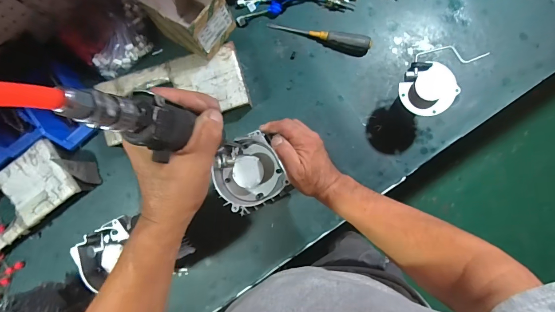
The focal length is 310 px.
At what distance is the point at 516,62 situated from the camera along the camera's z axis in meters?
0.648

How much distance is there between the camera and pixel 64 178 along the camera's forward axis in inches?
27.11

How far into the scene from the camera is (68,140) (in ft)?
2.349

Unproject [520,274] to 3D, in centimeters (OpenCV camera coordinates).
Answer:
(22.9, 11.2, 29.3)

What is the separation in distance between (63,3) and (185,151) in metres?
0.682

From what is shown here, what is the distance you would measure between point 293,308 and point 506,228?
129.0cm

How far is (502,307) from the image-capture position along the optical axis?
262mm

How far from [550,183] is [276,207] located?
4.391 feet

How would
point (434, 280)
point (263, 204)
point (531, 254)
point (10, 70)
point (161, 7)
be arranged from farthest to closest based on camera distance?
1. point (531, 254)
2. point (10, 70)
3. point (161, 7)
4. point (263, 204)
5. point (434, 280)

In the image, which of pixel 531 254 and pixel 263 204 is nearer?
pixel 263 204

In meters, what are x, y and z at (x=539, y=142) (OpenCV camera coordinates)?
(1.125, -0.057, 1.341)

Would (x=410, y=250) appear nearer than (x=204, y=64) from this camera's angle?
Yes

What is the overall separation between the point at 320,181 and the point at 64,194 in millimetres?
583

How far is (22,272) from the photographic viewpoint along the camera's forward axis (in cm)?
76.9

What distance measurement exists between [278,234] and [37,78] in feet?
2.290

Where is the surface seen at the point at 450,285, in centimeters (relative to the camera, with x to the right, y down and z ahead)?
(18.5, 13.9, 33.3)

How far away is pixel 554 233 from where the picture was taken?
3.873ft

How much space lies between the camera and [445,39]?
663 mm

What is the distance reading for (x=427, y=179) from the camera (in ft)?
4.644

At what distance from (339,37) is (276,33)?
0.142m

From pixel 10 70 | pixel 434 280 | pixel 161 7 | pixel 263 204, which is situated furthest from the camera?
pixel 10 70

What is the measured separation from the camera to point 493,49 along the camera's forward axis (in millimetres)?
660

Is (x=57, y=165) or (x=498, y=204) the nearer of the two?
(x=57, y=165)
